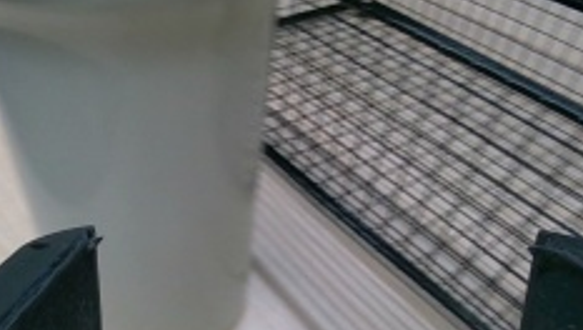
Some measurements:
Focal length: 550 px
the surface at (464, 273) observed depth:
25.0 centimeters
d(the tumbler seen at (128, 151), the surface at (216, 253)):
5.3 centimeters
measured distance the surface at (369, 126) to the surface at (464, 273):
12.1 centimeters
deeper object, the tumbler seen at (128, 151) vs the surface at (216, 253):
the surface at (216, 253)
